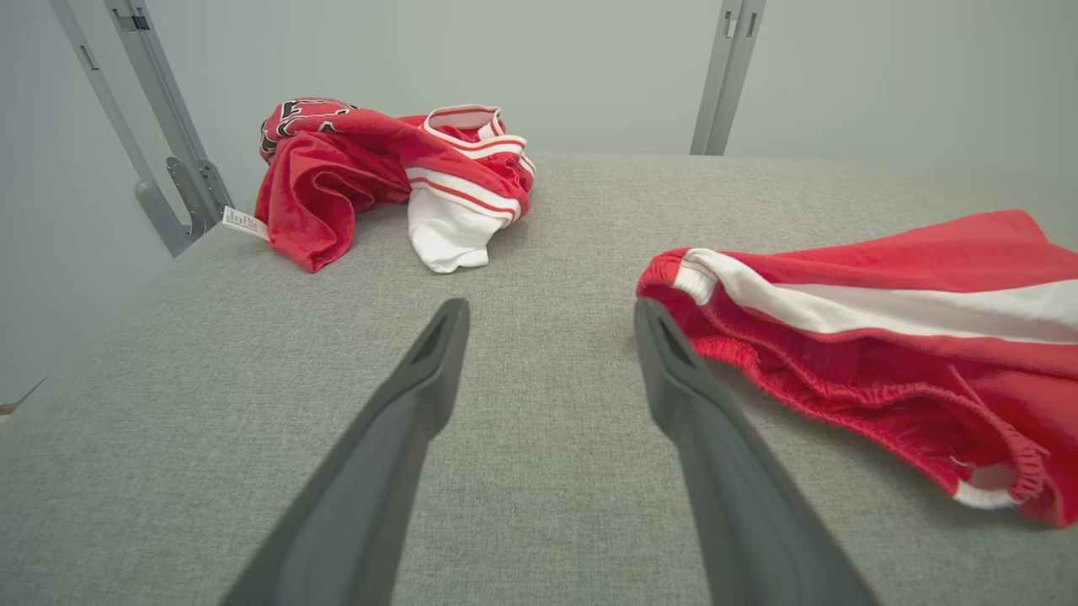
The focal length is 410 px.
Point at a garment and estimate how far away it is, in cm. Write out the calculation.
Location: (354, 158)
Edges: (262, 182), (527, 194)
Size in the image = √((527 − 262)² + (194 − 182)²) = 265 px
Real size ≈ 19.0 cm
Distance = focal length × real size / size in the image = 410 × 19.0 / 265 = 29.4 cm
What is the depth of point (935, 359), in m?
0.180
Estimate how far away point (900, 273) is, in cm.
19.4
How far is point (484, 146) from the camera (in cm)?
29.9
